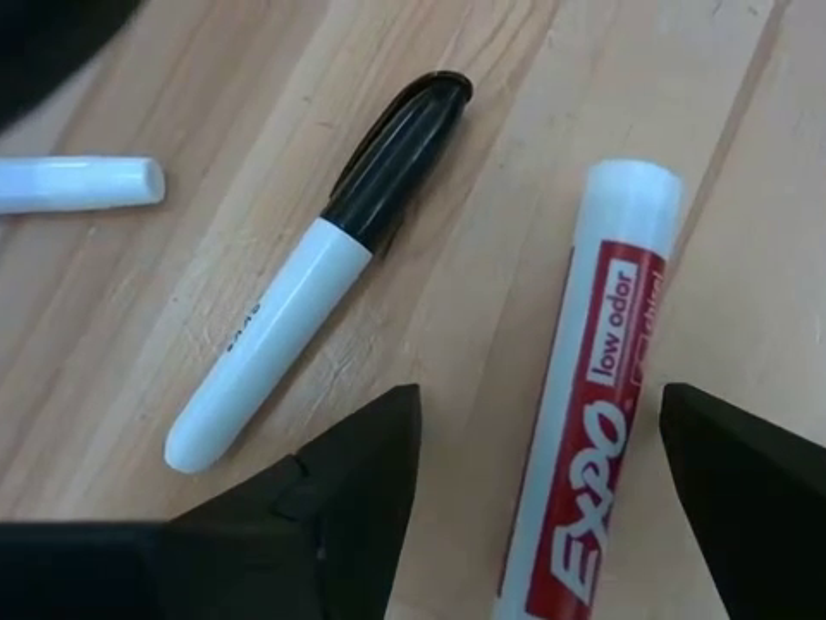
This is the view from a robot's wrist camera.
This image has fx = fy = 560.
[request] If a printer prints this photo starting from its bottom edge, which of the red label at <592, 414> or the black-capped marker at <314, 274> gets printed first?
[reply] The red label
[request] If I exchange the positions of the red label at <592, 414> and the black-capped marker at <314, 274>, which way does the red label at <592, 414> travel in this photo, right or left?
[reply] Left
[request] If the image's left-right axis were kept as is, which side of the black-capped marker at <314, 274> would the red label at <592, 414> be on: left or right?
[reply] Right
